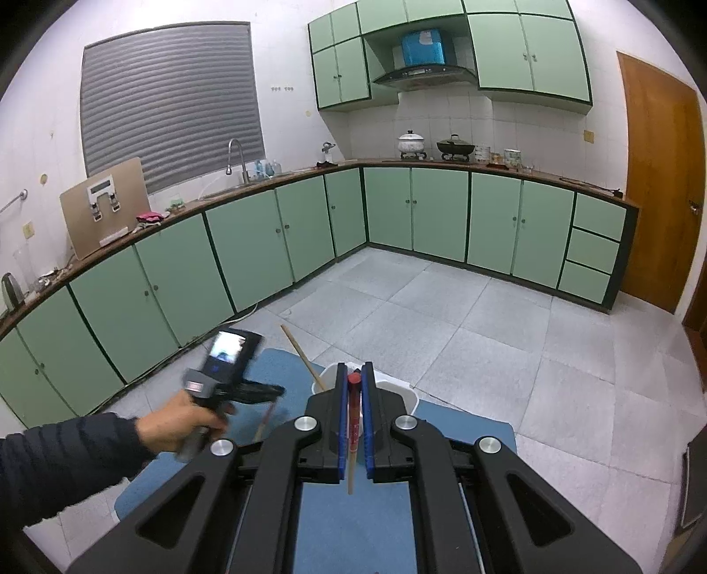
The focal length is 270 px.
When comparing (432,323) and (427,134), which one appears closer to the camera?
(432,323)

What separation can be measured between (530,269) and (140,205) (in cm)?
255.2

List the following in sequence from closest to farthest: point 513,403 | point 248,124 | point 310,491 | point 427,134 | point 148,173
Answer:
point 310,491 < point 513,403 < point 148,173 < point 248,124 < point 427,134

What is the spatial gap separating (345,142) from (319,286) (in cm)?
175.6

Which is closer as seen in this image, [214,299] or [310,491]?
[310,491]

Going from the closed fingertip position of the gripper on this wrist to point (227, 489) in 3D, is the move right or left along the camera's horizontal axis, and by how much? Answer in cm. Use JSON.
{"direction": "left", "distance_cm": 3.5}

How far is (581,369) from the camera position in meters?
1.009

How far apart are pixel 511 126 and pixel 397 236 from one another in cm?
141.9

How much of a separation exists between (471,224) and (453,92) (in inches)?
49.68

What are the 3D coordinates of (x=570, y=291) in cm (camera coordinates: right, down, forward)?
(151.3, -6.7, 145.5)

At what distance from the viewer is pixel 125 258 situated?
101.7 cm

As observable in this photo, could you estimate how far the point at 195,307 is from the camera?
1429 millimetres

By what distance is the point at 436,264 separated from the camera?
211.1 cm

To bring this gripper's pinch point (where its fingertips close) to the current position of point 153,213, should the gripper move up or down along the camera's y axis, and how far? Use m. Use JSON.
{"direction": "up", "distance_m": 0.515}

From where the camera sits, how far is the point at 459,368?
1.194 metres

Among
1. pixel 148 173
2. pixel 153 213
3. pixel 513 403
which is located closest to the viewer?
pixel 513 403

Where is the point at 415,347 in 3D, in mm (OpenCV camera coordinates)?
(316, 241, 1357)

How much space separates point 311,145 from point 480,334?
7.326 ft

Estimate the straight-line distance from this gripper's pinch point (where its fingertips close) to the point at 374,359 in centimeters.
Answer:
122.1

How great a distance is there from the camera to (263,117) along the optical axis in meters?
1.835

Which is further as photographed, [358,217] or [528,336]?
[358,217]

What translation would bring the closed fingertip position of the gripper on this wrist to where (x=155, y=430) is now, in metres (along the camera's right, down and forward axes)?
(-0.271, 0.140, 0.134)

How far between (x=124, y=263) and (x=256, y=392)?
4.203 ft

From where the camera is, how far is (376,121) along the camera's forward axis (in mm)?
2350

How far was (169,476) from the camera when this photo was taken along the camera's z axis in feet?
1.155

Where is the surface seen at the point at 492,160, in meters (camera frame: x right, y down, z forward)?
(0.992, -1.009, 1.571)

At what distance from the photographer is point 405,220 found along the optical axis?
214.5cm
